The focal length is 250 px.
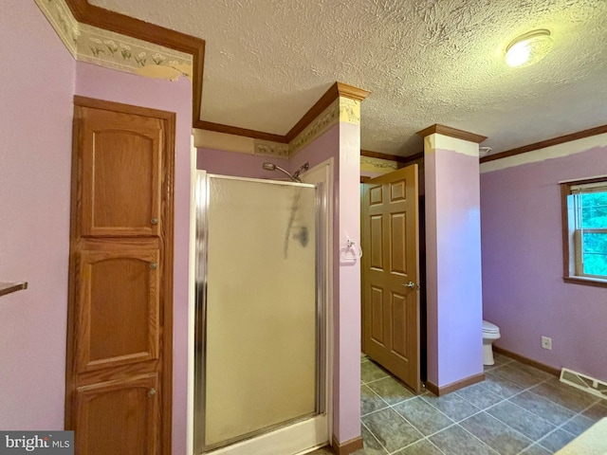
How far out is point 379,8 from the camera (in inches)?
40.9

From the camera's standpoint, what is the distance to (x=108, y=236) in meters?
1.11

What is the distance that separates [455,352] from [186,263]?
2363 mm

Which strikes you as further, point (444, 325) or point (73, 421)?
point (444, 325)

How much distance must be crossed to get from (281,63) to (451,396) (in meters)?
2.82

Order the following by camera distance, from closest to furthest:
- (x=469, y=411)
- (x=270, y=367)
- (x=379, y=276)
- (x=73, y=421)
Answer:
(x=73, y=421)
(x=270, y=367)
(x=469, y=411)
(x=379, y=276)

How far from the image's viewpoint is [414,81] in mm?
1556

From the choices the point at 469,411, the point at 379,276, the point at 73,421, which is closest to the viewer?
the point at 73,421

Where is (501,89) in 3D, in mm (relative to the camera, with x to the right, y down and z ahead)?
(1312, -915, 1638)

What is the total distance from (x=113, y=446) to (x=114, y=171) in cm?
125

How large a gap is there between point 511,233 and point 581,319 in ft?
3.13

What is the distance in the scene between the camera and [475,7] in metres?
1.04

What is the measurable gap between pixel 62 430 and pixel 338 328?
1.37 meters

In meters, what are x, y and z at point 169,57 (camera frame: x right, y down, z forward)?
(-0.68, -0.86, 1.25)

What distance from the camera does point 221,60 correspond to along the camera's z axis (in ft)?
4.45

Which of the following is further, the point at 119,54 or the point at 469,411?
the point at 469,411

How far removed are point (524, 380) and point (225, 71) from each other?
11.7ft

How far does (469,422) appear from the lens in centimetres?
179

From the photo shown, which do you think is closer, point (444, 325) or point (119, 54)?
point (119, 54)

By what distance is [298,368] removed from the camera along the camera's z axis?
1654 mm

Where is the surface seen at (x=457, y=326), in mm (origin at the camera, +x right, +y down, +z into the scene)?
(1388, 892, 2223)

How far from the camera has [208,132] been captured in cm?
224

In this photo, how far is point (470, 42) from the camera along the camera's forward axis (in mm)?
1231
